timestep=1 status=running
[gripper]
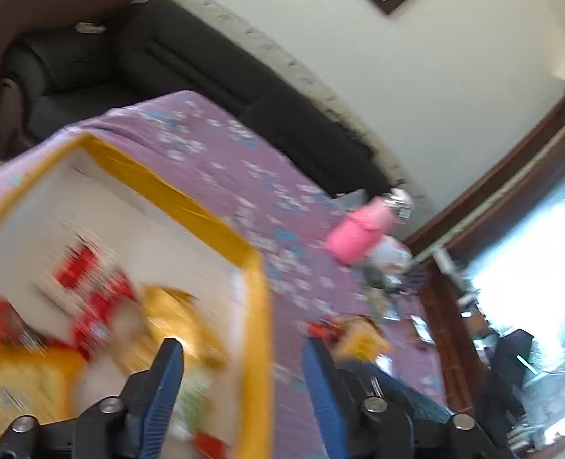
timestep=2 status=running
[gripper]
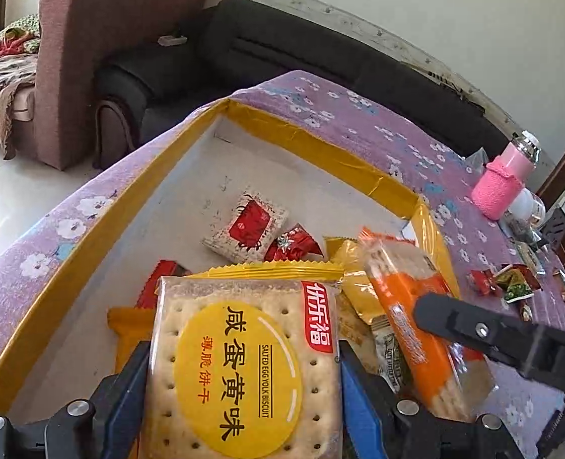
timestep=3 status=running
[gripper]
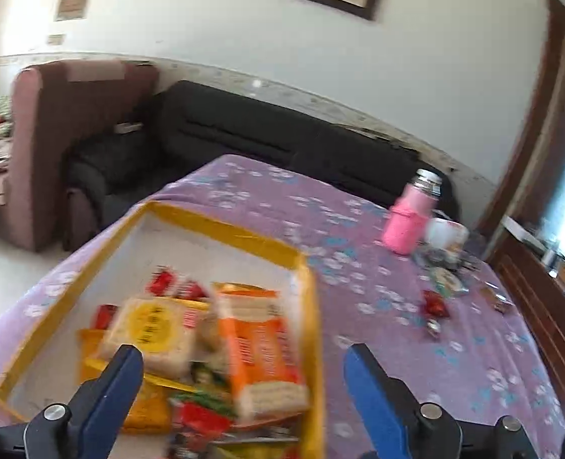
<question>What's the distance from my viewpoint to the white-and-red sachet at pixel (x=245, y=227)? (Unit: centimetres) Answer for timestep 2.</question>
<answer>19.6</answer>
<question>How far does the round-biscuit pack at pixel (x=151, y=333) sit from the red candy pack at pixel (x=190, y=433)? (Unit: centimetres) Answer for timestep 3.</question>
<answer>8.5</answer>
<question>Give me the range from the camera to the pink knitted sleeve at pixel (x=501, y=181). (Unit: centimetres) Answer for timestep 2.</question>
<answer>45.8</answer>
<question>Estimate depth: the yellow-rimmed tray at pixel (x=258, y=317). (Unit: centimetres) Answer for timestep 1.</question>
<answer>27.4</answer>
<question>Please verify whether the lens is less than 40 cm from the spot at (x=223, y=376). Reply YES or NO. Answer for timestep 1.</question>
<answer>YES</answer>
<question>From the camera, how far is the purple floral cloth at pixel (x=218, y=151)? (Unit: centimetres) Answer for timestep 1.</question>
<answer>54.0</answer>
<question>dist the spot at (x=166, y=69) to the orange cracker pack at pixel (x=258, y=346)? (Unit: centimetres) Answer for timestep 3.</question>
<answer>197.0</answer>
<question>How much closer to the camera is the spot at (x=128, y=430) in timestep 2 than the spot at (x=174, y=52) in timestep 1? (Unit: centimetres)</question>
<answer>120.2</answer>
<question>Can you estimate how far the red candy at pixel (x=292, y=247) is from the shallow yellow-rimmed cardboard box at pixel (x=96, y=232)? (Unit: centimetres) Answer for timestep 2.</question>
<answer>11.9</answer>
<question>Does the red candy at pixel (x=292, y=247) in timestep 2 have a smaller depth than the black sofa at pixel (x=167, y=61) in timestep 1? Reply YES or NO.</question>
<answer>YES</answer>
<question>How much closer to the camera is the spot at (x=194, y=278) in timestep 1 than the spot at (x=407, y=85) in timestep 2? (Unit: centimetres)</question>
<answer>105.3</answer>
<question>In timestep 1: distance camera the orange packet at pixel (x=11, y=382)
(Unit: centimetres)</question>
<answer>9.5</answer>
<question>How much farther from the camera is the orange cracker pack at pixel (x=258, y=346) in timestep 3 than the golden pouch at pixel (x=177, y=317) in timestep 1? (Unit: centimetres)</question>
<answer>3.5</answer>
